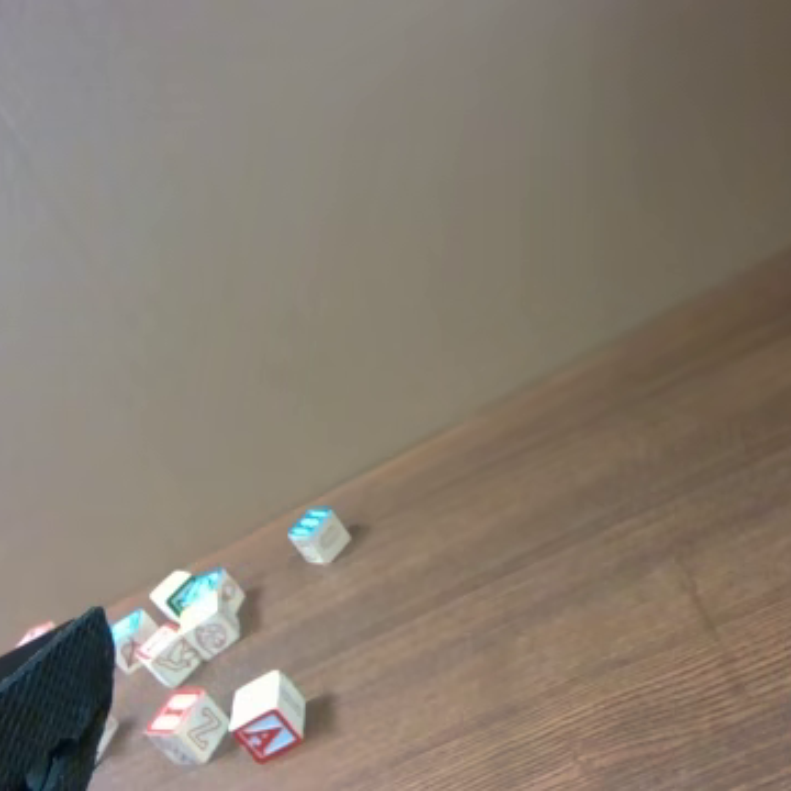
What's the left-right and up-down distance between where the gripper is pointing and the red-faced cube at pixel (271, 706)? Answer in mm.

100 millimetres left / 237 millimetres down

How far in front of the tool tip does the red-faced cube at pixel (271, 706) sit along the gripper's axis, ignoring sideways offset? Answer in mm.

202 millimetres

